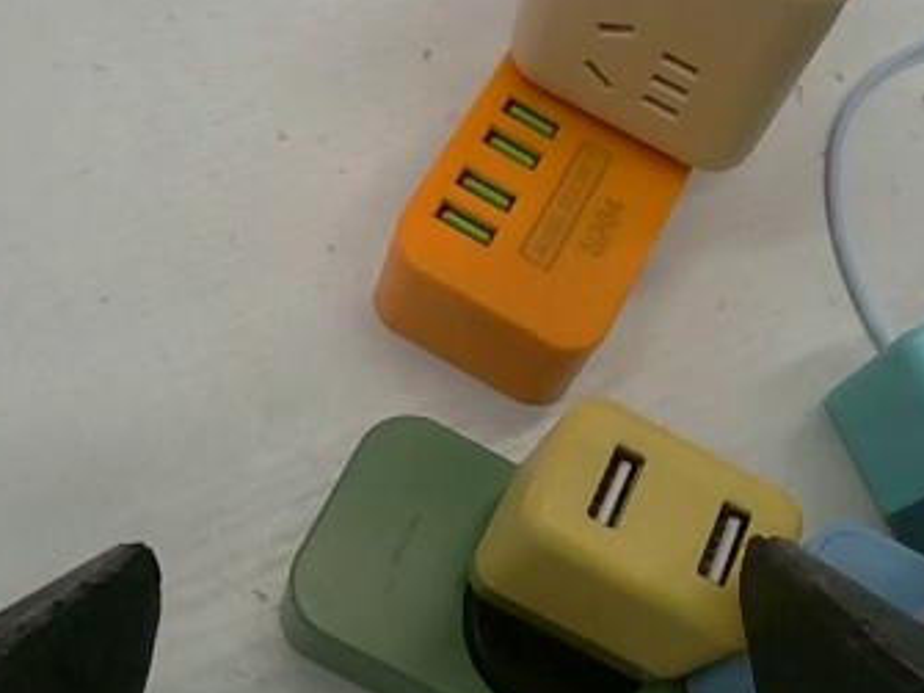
(1) What width must the gripper clear to close on the orange USB hub at 528,233?
Solution: Approximately 4.7 centimetres.
(2) What is the distance between the camera and the green power strip at 373,592?
Solution: Approximately 19.0 centimetres.
